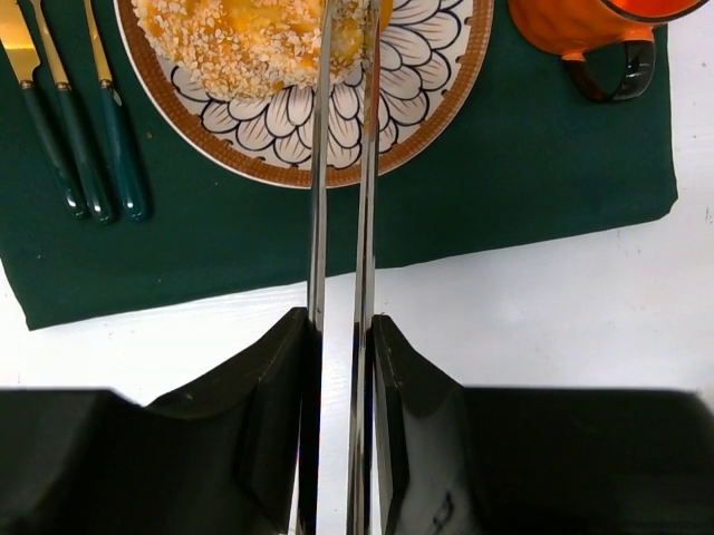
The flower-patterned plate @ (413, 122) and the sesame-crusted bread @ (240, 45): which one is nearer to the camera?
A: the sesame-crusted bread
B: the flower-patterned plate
A
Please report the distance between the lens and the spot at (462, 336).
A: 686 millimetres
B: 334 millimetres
B
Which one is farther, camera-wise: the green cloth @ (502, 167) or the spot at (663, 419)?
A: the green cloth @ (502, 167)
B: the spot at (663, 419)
A
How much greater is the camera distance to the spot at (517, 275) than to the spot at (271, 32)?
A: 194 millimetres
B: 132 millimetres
B
